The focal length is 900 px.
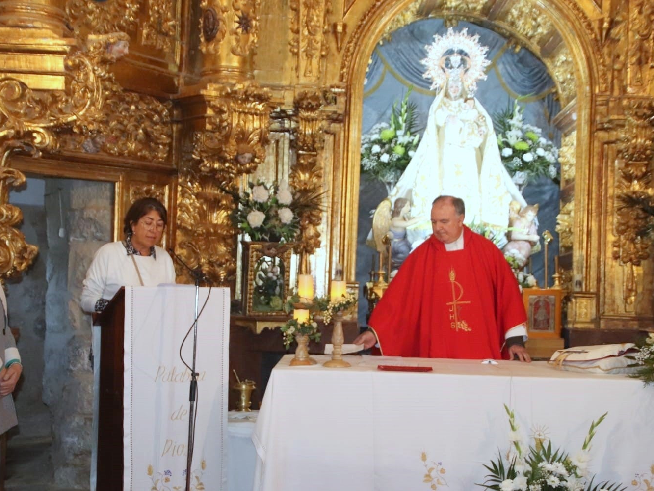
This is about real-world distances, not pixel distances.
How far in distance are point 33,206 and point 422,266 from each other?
4.37m

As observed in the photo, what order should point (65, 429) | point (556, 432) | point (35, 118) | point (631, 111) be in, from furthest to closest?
1. point (631, 111)
2. point (65, 429)
3. point (35, 118)
4. point (556, 432)

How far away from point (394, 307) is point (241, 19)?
3382 millimetres

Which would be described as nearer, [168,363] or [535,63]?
[168,363]

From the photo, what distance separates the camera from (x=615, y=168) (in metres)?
9.37

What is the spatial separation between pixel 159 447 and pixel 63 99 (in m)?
2.53

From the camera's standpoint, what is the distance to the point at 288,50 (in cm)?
921

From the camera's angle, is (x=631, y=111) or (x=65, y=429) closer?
(x=65, y=429)

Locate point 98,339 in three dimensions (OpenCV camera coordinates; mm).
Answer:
(-1420, 585, 5634)

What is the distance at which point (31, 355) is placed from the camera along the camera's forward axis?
29.6ft

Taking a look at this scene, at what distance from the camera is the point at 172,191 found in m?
8.72

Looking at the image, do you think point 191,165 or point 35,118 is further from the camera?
point 191,165

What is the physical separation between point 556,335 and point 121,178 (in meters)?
4.60

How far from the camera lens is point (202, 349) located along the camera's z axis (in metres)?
5.38

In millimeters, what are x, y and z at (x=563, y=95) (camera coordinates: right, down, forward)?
(2648, -1678, 10058)

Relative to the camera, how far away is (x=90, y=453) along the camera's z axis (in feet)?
24.4

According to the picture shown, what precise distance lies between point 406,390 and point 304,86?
4.93m

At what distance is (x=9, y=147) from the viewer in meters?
6.06

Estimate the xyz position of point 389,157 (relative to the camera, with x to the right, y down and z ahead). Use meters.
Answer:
(0.70, -0.98, 10.12)

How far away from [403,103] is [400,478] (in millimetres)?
6345

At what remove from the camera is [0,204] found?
6.11 meters

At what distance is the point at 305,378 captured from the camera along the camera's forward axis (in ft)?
15.8

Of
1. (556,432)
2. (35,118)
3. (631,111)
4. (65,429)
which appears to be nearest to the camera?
(556,432)
